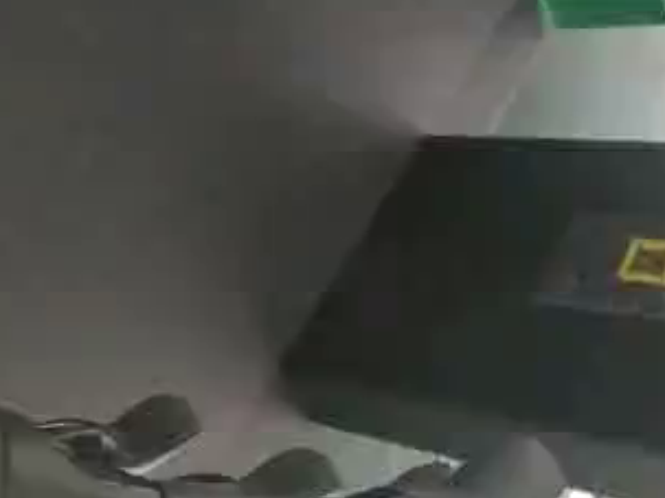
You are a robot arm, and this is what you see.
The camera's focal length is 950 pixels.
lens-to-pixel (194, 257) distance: 31.6 cm
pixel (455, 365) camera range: 33.1 cm
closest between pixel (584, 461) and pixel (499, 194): pixel (584, 461)
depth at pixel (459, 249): 36.7 cm
